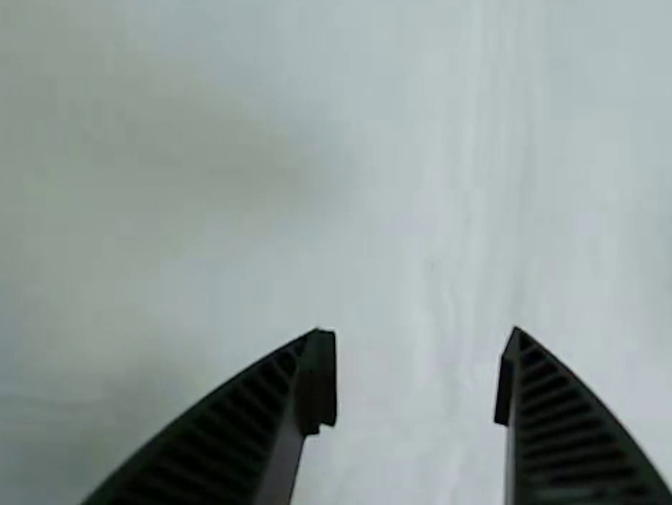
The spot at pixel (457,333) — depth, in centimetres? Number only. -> 19.0
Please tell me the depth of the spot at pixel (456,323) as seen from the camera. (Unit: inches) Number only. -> 7.5
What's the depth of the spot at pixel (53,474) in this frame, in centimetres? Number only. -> 21.5
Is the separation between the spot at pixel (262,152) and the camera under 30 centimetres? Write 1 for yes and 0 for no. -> 1
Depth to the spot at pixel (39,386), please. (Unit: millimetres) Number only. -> 212
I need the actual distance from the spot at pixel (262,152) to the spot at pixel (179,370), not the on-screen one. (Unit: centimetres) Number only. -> 7.3
